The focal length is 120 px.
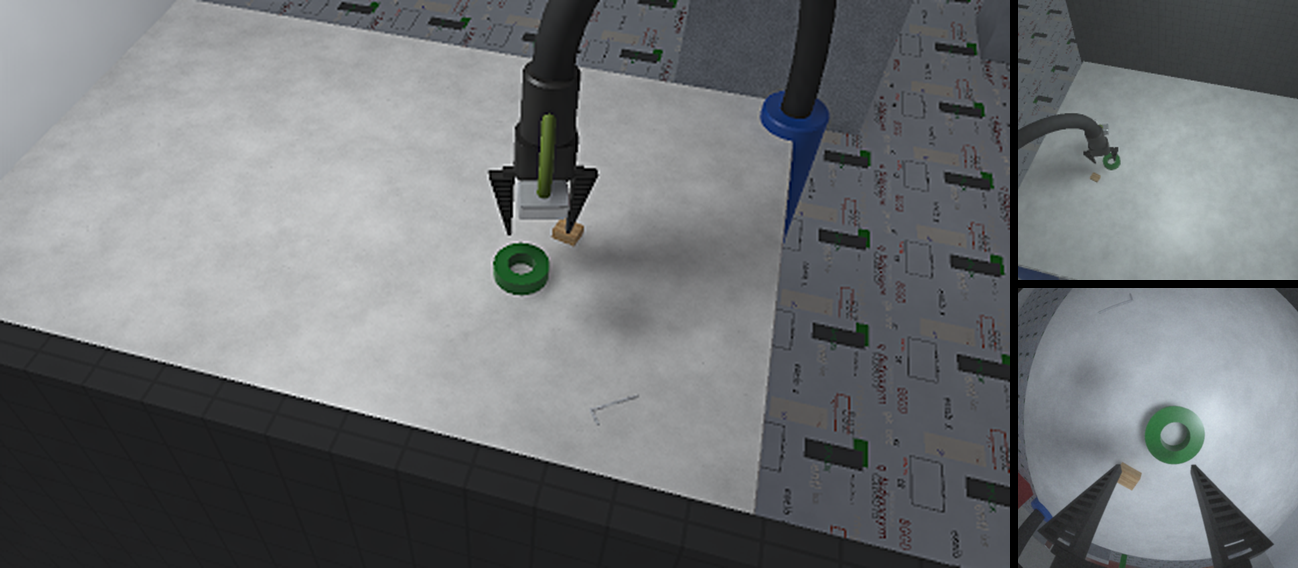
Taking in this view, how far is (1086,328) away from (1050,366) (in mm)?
82

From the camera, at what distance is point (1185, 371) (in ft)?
0.431

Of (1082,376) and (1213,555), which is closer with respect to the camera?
(1213,555)

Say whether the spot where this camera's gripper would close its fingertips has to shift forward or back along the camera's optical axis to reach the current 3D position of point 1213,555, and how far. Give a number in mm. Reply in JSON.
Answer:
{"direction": "back", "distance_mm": 75}

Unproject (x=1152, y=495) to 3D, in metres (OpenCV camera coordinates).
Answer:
(-0.010, 0.102, 0.169)

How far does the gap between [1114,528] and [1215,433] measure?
27.7cm

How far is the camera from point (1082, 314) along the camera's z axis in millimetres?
111

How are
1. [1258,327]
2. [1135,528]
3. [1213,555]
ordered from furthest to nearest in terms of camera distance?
1. [1135,528]
2. [1258,327]
3. [1213,555]

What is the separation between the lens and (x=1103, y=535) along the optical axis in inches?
8.24

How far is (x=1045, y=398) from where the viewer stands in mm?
140

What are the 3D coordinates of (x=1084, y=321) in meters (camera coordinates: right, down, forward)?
(-0.114, -0.157, 0.115)

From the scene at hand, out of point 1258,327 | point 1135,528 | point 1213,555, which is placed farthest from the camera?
point 1135,528

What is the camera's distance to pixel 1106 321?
11.6cm

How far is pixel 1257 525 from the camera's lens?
0.206 m

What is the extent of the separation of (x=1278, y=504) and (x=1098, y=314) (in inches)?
23.67

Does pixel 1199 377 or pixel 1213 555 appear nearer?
pixel 1213 555

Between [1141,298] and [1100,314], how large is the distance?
0.062 m

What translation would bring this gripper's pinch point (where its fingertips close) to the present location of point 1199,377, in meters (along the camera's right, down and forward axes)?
(0.051, -0.096, 0.026)

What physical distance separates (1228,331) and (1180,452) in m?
0.178

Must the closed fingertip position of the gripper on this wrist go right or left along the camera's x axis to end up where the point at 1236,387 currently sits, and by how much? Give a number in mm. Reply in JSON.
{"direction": "right", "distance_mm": 104}

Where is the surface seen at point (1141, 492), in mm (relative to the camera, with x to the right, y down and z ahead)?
(-26, 95, 168)

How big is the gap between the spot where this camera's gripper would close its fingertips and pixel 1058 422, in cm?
16.4

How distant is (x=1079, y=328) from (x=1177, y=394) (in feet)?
0.598

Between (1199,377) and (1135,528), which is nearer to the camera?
(1199,377)

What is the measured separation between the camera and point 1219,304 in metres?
0.103

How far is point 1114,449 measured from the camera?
0.154m

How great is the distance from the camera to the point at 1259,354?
0.118 m
